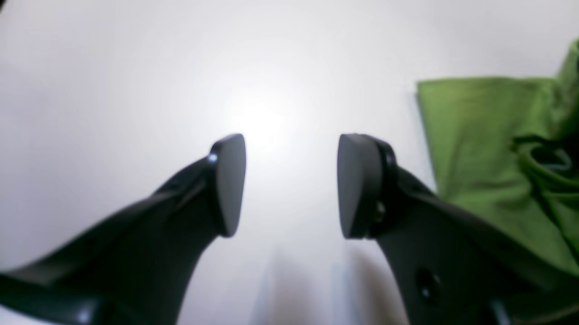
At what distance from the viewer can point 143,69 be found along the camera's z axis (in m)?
0.260

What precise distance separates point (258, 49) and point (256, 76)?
0.116 feet

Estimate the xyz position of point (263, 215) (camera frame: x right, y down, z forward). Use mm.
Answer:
(-25, 41, 199)

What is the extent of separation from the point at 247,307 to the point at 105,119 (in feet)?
0.726

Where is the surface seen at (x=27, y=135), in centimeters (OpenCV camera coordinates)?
(-26.7, -3.0, 24.1)

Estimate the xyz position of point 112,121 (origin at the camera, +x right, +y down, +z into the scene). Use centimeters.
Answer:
(-17.8, -4.3, 23.9)

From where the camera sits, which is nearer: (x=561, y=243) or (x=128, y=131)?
(x=561, y=243)

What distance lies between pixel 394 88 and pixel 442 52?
0.069m

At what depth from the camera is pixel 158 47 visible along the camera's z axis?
27.0 cm

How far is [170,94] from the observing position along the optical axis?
24.6cm

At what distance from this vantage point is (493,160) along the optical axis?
19.3cm

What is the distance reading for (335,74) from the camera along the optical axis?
0.794 ft

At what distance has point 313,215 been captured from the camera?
0.647ft

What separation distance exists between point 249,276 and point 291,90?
168mm

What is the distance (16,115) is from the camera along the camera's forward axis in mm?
251

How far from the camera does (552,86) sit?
8.20 inches

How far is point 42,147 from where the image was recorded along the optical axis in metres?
0.234

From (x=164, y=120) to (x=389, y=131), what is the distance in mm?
210

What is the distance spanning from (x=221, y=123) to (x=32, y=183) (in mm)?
181

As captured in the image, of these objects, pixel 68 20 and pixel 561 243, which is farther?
pixel 68 20
